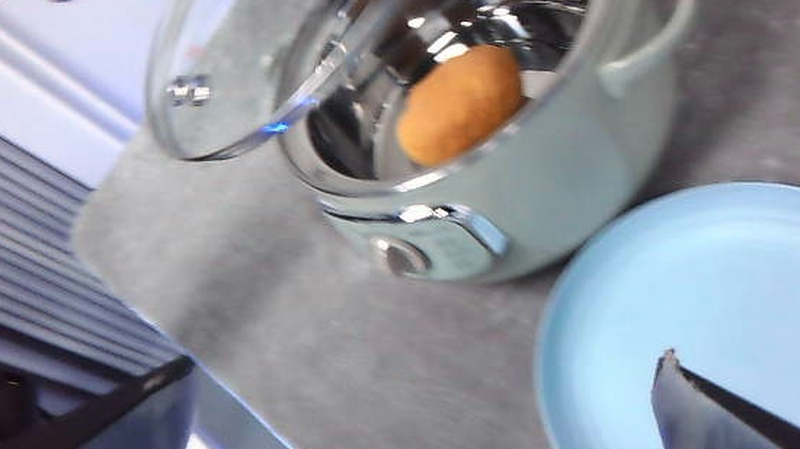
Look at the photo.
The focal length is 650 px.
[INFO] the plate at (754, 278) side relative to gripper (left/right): Right
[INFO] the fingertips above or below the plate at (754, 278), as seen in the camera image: Below
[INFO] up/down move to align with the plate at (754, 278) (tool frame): 72 mm down
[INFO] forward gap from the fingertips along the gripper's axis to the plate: 212 mm
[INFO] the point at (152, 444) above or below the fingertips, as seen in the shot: Below
